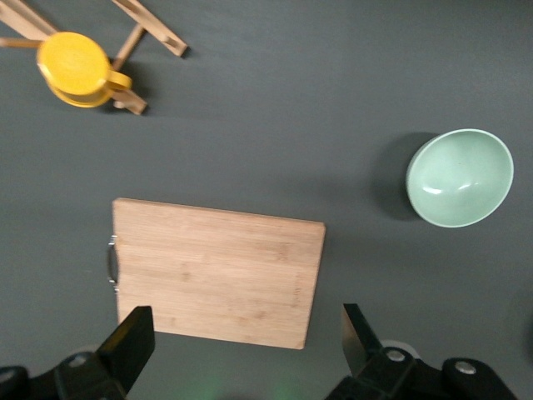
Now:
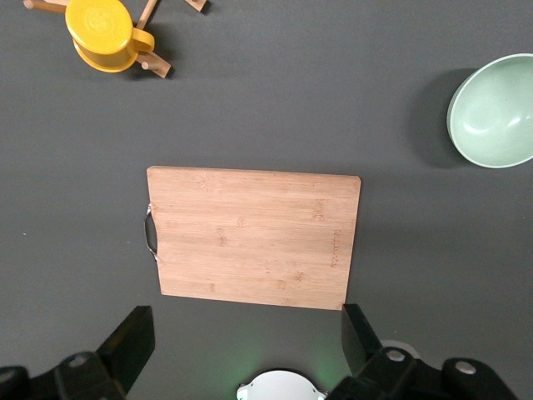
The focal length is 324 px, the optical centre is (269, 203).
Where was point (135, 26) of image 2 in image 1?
[112, 65]
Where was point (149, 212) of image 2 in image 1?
[113, 243]
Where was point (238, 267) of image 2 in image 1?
[200, 302]
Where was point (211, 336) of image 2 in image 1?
[169, 369]
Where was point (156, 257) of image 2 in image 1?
[116, 288]
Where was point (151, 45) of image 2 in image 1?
[126, 85]
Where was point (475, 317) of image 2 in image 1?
[426, 360]
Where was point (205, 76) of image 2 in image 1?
[179, 116]
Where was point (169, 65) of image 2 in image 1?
[144, 103]
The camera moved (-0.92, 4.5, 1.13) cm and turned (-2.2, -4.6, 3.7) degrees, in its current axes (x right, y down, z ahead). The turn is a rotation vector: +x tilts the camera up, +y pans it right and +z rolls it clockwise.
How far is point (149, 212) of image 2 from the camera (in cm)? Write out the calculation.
Match in image 1: (113, 243)
Lens distortion: small
With the camera's turn undone = (113, 243) rotated by (2.2, 4.6, -3.7) degrees = (147, 238)
Parallax in y = 238 − 212 = 26 px
Pixels from centre = 238 − 203 = 35 px
Depth = (focal length × move down − pixels from centre × move ahead) / parallax = (324 × 4.5 − 35 × 1.13) / 26 = (1458 − 39.55) / 26 = 1418.45 / 26 = 54.6 cm
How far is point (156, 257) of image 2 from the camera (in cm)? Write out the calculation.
Match in image 1: (116, 288)
Lens distortion: small
With the camera's turn undone = (116, 288) rotated by (2.2, 4.6, -3.7) degrees = (153, 281)
Parallax in y = 281 − 257 = 24 px
Pixels from centre = 281 − 203 = 78 px
Depth = (focal length × move down − pixels from centre × move ahead) / parallax = (324 × 4.5 − 78 × 1.13) / 24 = (1458 − 88.14) / 24 = 1369.86 / 24 = 57.1 cm
